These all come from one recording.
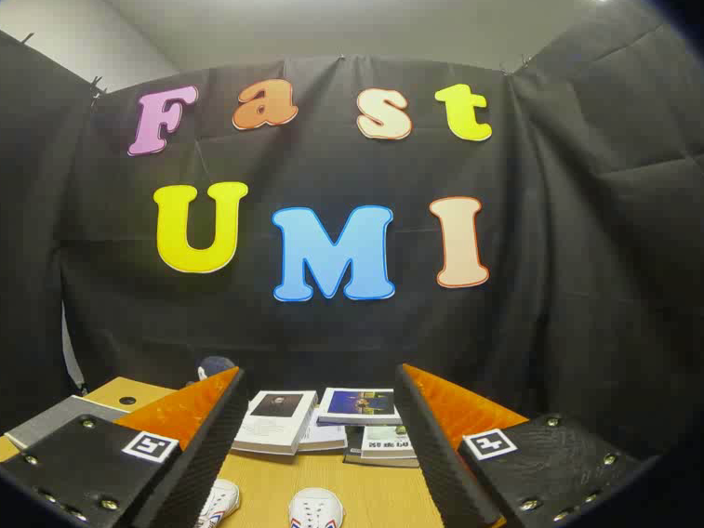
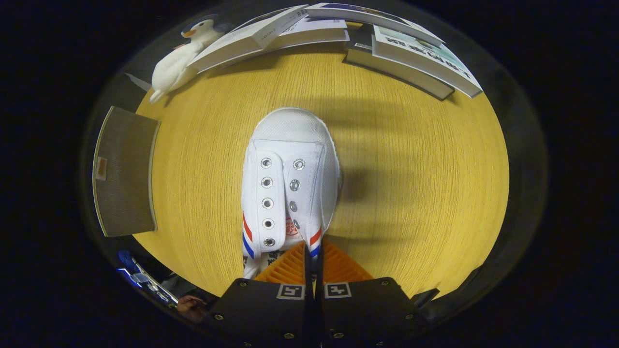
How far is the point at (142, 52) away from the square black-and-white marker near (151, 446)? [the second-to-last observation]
95.6 inches

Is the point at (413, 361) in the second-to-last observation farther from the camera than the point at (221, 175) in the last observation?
yes

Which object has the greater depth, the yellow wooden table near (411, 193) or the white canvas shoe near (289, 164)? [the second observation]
the yellow wooden table

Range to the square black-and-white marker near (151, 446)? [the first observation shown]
2.3 inches

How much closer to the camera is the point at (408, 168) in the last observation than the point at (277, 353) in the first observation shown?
27.0 inches

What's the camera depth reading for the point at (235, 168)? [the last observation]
6.8 inches

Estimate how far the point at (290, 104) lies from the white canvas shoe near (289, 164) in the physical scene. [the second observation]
4.2 inches

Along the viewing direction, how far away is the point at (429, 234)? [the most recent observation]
5.8 inches

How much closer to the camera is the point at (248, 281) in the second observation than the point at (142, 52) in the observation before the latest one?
43.9 inches

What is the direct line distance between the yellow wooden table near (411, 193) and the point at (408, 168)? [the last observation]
1.3 inches

